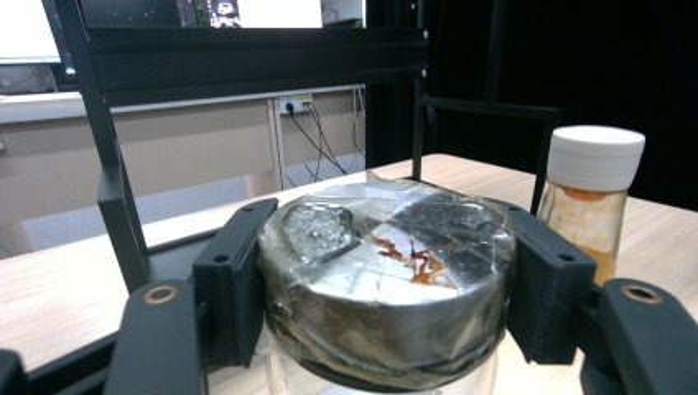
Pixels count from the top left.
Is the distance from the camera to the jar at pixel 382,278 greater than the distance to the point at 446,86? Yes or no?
no
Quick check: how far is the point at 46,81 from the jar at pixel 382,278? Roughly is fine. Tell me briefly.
Roughly 4.56 m.
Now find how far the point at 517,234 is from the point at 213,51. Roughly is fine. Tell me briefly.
About 0.29 m apart.
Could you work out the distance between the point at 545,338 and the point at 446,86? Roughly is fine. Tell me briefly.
1.39 m or so.
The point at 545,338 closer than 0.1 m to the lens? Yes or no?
yes
